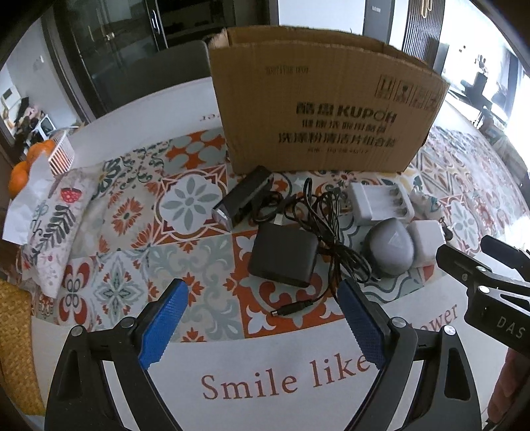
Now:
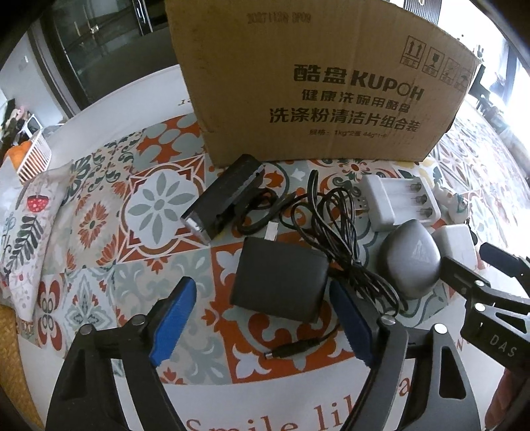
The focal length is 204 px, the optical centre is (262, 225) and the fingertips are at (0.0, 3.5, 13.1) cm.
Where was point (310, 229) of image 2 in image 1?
[306, 221]
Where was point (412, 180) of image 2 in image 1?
[392, 186]
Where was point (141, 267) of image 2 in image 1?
[174, 248]
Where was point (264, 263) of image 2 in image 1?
[272, 245]
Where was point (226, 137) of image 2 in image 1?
[245, 153]
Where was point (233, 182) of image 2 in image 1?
[250, 186]
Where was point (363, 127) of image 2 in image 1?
[349, 146]
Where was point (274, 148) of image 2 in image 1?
[281, 162]
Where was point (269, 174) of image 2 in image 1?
[277, 181]
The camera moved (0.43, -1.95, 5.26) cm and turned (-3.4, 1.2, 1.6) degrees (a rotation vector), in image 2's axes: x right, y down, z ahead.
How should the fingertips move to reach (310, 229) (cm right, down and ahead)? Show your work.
In image 1: (306, 221)
Lens distortion: small
Corrected for the turn = (306, 221) rotated by (3.4, -1.2, -1.6) degrees = (301, 208)
Parallax in y = 208 - 229 = -21 px
Pixels from centre = 208 - 225 = -17 px
Depth = (focal length * move down - pixels from centre * move ahead) / parallax = (204 * (-1.95) - (-17) * 5.26) / (-21) = (-397.8 - (-89.42)) / (-21) = -308.38 / (-21) = 14.7 cm
Right of the camera = (x - centre x) * depth / focal length = (310 - 262) * 14.7 / 204 = 3.5 cm
Down from the camera = (y - centre y) * depth / focal length = (229 - 225) * 14.7 / 204 = 0.3 cm
Offset = (right, down, depth) - fingertips = (3.5, 0.3, 14.7) - (0.0, 3.5, 13.1) = (3.5, -3.2, 1.6) cm
Between the fingers? no
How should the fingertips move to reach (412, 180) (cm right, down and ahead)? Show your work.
In image 1: (392, 186)
Lens distortion: too large to triangulate
Depth: about 15.5 cm
Right of the camera: about 14.6 cm
Down from the camera: about -4.4 cm
Offset = (right, down, depth) - fingertips = (14.6, -4.4, 15.5) - (0.0, 3.5, 13.1) = (14.6, -7.9, 2.4) cm
Between the fingers? no
